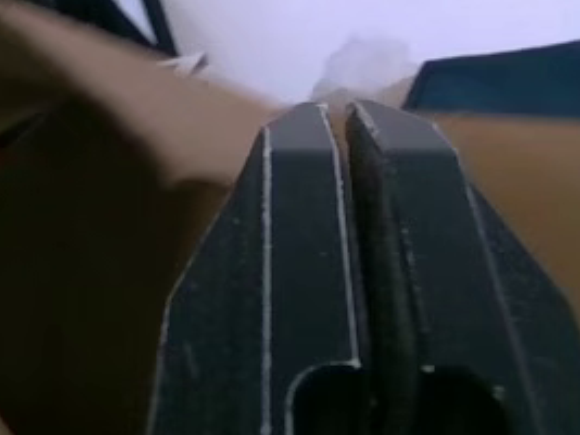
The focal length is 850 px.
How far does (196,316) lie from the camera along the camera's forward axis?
0.066 metres

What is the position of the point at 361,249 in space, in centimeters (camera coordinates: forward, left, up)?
(7.8, -0.6, -0.3)

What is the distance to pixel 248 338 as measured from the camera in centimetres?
6.4

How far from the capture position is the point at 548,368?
0.064 metres

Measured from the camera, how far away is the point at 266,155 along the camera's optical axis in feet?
0.255

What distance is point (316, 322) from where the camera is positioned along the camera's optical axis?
64mm

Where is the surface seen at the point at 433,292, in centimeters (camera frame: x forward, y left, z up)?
(6.6, -1.1, -0.6)

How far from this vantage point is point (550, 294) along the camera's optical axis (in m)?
0.069

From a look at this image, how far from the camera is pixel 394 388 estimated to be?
66 millimetres

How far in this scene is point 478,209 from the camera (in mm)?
74

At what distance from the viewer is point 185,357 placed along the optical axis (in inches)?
2.50
